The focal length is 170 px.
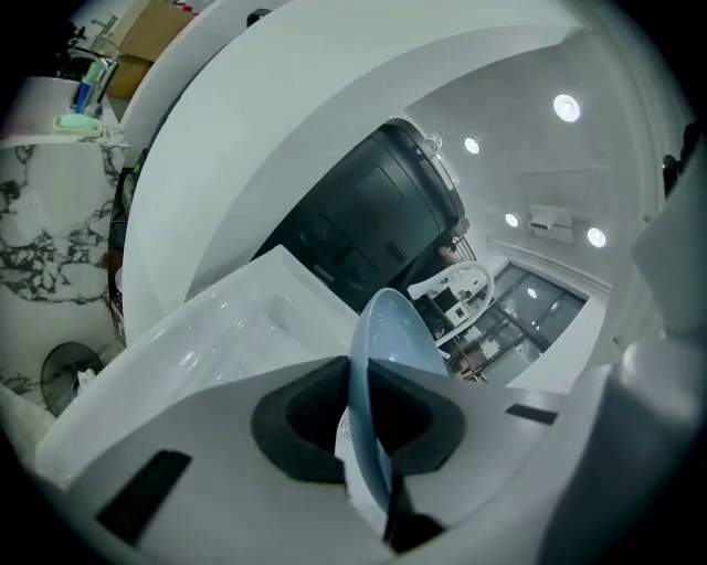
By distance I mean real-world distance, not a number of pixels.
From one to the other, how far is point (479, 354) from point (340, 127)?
19.258 feet

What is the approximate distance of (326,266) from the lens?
638 mm

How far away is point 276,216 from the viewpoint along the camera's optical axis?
13.66 inches

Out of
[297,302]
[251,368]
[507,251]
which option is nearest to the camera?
[251,368]

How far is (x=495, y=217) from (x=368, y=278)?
22.231ft

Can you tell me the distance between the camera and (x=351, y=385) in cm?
10.0

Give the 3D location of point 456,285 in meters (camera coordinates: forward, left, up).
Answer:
(5.687, -3.908, -0.175)

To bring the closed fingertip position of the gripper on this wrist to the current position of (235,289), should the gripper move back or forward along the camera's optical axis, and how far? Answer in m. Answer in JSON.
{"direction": "forward", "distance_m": 0.102}

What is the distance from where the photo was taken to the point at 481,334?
170.28 inches

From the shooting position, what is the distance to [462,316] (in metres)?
2.908

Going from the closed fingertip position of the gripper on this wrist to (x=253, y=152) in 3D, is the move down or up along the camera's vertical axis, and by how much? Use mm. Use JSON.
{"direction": "up", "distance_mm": 197}

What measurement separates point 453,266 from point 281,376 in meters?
0.331

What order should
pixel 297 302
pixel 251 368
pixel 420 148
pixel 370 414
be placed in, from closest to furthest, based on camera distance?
pixel 370 414 → pixel 251 368 → pixel 297 302 → pixel 420 148

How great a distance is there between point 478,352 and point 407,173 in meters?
5.620

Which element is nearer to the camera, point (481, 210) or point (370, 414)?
point (370, 414)

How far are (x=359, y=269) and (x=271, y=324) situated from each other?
0.435 metres

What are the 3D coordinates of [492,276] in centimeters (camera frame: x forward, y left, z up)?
(31.8, -32.0, 1.0)

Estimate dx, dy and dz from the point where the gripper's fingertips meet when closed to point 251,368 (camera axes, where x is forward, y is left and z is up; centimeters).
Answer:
(9.8, 15.8, -7.6)

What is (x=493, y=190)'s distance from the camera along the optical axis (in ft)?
12.825

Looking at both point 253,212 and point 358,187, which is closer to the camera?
point 253,212

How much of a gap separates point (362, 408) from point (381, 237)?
0.587 metres

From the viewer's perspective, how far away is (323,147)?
22.3 centimetres

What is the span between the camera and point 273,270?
32.0cm

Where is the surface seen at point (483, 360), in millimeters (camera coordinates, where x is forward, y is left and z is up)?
(3808, -3750, -2304)

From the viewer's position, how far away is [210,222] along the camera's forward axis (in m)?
0.169

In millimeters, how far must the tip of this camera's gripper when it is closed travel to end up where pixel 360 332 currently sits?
18
